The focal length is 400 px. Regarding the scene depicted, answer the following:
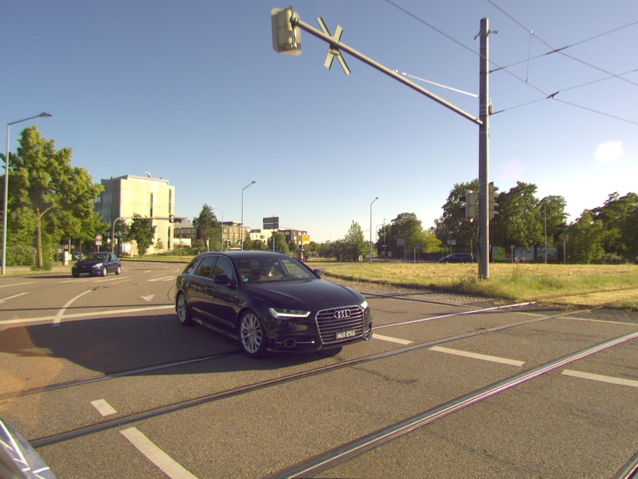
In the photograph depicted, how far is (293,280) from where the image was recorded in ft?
24.2

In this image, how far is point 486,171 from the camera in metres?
12.7

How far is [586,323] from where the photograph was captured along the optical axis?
813cm

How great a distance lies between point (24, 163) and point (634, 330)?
1421 inches

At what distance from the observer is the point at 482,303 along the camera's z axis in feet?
37.3

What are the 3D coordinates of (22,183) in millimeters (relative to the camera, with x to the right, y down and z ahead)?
(-20115, -3733, 27331)

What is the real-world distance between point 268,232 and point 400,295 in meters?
28.8

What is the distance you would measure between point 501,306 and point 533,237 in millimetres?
77550

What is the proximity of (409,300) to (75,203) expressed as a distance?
30211 millimetres

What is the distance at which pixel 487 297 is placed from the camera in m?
11.8

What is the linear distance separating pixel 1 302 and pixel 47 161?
20.5 m

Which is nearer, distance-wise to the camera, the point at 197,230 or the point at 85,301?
the point at 85,301

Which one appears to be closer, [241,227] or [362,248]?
[241,227]

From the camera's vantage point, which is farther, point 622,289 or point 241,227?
point 241,227

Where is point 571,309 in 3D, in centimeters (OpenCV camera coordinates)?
(649, 173, 1014)

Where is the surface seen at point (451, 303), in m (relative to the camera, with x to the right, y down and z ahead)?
(3.86, 1.79, 11.47)

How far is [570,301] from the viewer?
12034mm

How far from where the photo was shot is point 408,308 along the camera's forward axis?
35.3 ft

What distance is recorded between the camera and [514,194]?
7641 centimetres

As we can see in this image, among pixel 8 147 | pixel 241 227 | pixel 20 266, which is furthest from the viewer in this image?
pixel 241 227

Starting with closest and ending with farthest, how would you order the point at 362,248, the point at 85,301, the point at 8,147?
the point at 85,301 → the point at 8,147 → the point at 362,248

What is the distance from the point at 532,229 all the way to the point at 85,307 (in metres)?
83.3

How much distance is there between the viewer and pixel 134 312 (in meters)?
11.0
